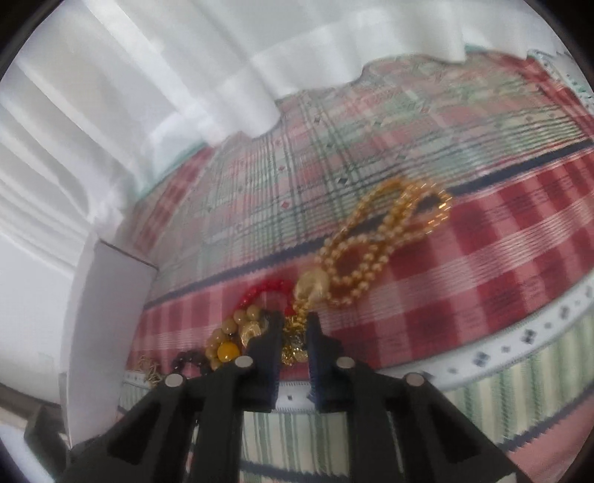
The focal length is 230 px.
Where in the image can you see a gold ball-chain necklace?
(386,242)

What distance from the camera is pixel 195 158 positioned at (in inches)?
14.34

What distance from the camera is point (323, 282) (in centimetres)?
13.4

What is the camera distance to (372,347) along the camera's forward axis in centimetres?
11.0

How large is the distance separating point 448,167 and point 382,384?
144 mm

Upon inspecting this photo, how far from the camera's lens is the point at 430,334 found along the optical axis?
97 mm

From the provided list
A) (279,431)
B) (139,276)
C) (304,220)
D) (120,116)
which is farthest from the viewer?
(120,116)

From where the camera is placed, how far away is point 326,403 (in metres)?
0.06

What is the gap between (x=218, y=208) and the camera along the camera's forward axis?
9.57 inches

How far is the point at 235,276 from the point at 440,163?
0.18 m

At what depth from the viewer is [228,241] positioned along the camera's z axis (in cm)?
20.8

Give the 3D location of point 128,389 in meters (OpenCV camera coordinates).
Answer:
(-0.233, 0.189, 0.217)

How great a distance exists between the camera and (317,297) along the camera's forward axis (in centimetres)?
13.2

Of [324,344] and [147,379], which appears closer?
[324,344]

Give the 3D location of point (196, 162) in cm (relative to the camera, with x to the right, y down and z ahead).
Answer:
(-16.8, -16.3, 34.9)

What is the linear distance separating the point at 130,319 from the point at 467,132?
1.404 feet

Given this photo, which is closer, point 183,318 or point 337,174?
point 337,174

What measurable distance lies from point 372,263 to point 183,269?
0.20 m
